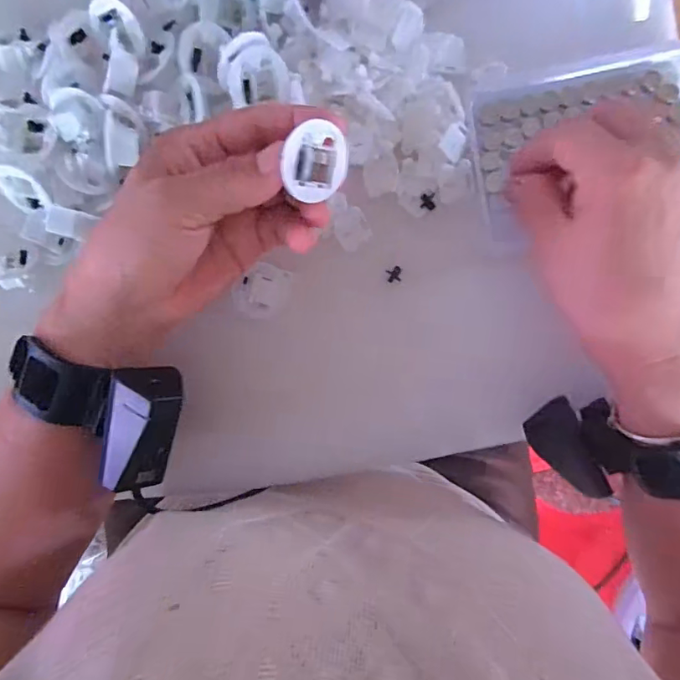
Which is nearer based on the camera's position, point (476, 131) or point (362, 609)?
point (362, 609)

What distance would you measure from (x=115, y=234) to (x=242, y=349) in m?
0.102

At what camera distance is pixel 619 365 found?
24.8cm

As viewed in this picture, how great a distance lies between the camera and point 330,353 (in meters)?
0.320

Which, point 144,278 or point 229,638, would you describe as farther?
point 144,278

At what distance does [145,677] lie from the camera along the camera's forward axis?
15.6 centimetres

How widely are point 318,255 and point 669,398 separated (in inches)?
7.83

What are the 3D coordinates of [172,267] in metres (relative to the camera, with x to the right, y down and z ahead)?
(-0.081, -0.031, 0.242)

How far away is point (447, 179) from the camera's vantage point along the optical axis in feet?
1.022

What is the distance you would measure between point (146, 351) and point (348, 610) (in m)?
0.169

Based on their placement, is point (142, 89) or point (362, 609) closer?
point (362, 609)

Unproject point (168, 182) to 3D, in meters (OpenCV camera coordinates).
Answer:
(-0.075, -0.065, 0.226)

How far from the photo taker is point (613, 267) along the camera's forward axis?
241 millimetres

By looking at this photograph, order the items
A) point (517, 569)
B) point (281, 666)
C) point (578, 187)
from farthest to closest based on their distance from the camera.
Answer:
point (578, 187) → point (517, 569) → point (281, 666)

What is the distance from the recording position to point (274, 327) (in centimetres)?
31.2

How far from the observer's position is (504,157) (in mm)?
309

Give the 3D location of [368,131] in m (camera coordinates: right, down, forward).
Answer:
(0.015, -0.114, 0.306)

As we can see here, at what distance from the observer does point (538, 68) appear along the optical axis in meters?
0.321

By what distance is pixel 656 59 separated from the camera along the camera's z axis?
1.044ft

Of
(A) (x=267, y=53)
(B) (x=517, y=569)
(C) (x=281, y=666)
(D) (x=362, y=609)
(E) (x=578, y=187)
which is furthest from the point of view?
(A) (x=267, y=53)

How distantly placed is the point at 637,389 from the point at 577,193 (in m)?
0.098

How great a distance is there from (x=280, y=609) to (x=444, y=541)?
0.299 ft

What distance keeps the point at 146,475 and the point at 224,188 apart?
0.494 ft
